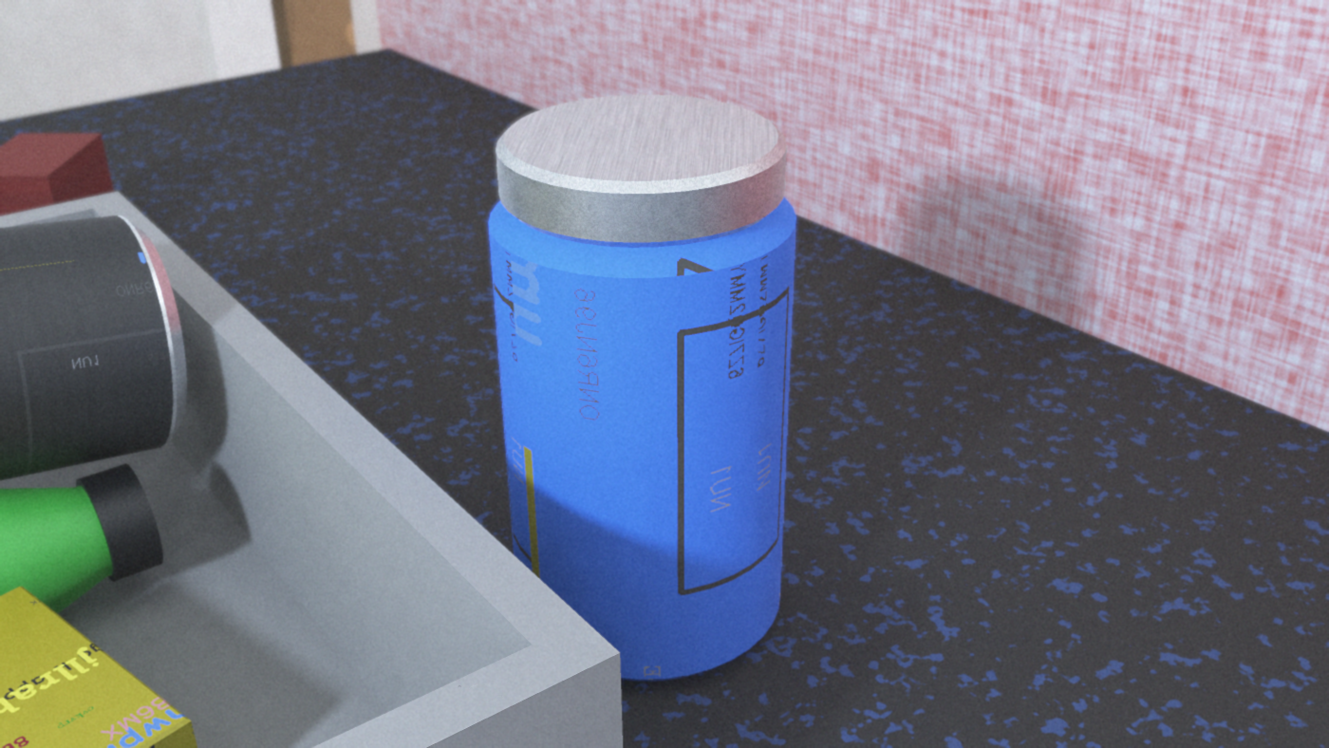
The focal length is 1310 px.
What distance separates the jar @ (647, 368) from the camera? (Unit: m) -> ~0.290 m
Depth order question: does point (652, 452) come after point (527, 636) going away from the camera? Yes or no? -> yes
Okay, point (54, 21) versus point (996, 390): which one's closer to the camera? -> point (996, 390)
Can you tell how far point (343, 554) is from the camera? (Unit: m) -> ~0.320 m
